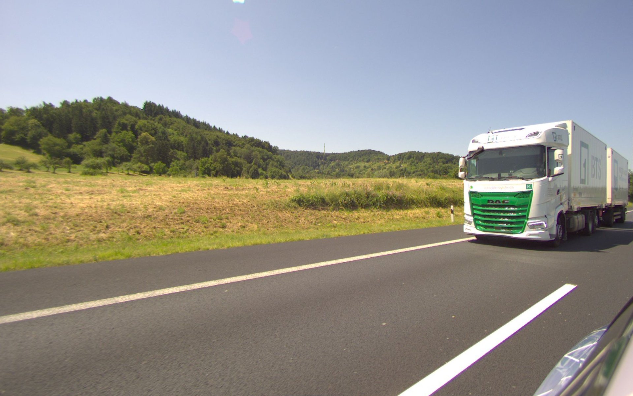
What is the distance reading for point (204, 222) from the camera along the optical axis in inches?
511

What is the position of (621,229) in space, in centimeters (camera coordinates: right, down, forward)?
(1468, 160, 1552)

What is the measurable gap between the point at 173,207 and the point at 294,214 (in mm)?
5531

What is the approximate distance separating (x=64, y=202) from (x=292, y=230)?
8.50 meters

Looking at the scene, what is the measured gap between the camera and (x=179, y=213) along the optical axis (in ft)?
42.8

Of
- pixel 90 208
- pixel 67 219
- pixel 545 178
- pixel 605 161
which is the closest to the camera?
pixel 545 178

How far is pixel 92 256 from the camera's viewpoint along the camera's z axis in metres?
7.44

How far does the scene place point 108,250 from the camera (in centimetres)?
863

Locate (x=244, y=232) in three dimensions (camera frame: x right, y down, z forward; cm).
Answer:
(-268, 144, 1294)

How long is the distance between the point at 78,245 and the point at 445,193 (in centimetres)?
2512

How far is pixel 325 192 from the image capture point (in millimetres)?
19276

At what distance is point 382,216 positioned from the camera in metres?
19.5

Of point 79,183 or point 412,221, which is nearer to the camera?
point 79,183

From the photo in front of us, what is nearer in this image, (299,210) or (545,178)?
(545,178)

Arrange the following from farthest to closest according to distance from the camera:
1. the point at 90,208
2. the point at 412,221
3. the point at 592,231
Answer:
the point at 412,221 → the point at 592,231 → the point at 90,208

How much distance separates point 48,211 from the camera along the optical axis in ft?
35.8

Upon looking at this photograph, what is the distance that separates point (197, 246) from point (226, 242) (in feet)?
3.45

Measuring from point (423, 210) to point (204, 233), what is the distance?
16006 mm

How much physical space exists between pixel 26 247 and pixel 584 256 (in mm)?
14564

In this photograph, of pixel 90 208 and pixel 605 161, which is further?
pixel 605 161

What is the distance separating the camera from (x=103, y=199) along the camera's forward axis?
1329cm

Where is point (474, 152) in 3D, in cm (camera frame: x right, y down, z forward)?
(545, -135, 1101)

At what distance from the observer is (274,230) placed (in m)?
13.6
